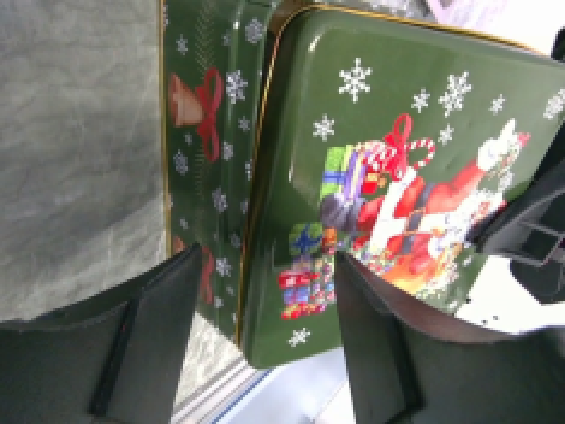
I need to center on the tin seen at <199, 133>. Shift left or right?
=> left
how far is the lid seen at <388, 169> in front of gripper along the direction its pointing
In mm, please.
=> 26
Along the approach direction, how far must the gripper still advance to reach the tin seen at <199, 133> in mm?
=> 32
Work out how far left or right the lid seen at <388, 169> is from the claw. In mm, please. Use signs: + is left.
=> -51
